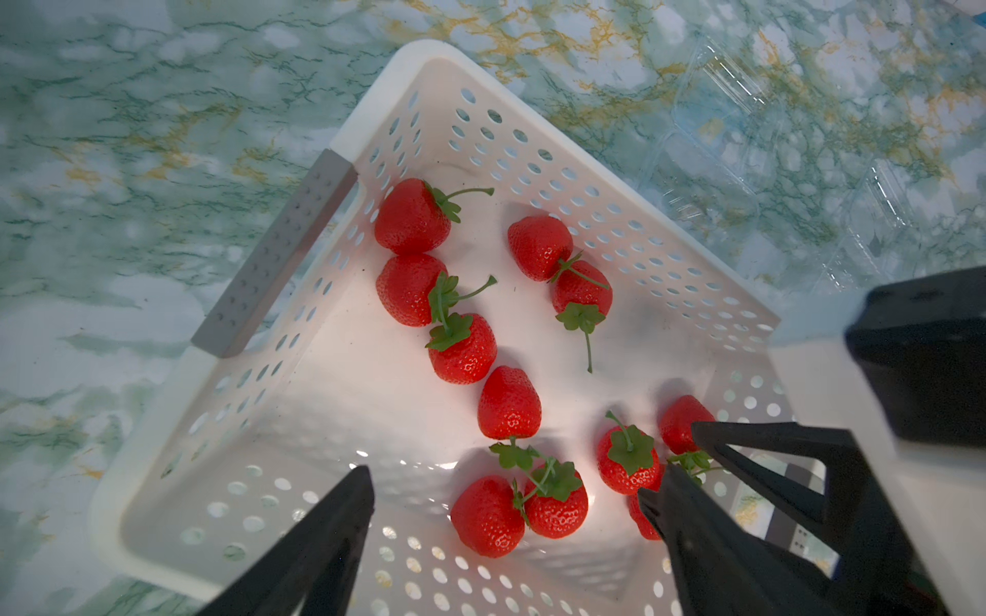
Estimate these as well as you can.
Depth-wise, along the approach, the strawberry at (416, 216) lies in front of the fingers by 0.125 metres.
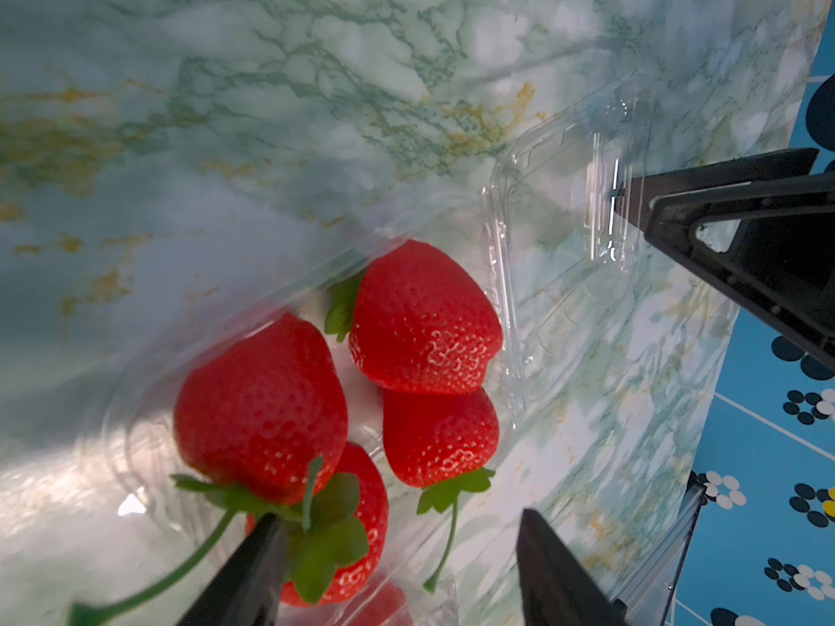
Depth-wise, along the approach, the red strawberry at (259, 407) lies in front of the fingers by 0.012 metres.
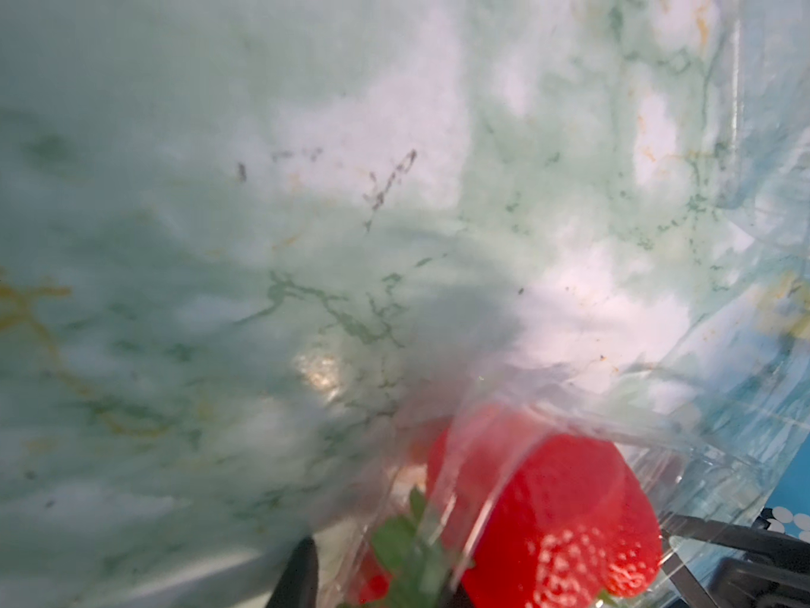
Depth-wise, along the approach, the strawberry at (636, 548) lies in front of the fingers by 0.010 metres.
